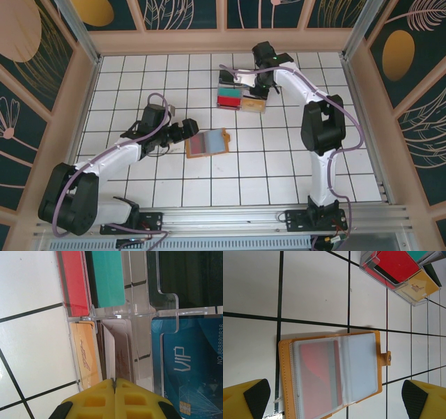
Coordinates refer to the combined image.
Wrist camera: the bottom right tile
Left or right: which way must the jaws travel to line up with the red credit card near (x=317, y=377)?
Left
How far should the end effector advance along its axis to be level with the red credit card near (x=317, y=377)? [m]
0.054 metres
